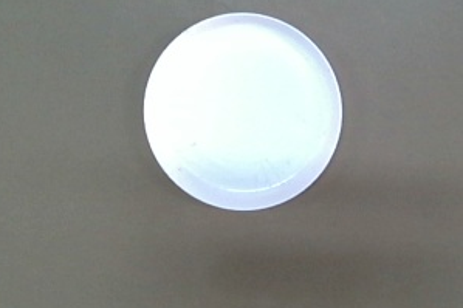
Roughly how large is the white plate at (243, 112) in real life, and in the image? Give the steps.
True span ≈ 18.6 cm
Edge pixels: (146, 136), (338, 88)
Span in the image = sqrt((338 - 146)^2 + (136 - 88)^2) = 198 px
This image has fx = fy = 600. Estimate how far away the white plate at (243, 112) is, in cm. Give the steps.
Distance from the camera = focal length * true span / span in the image = 600 * 18.6 / 198 = 56.4 cm
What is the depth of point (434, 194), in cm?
58.2
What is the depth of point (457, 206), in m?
0.58
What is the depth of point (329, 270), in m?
0.60
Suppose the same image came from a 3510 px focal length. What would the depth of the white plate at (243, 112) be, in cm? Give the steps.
Distance from the camera = focal length * true span / span in the image = 3510 * 18.6 / 198 = 329.7 cm
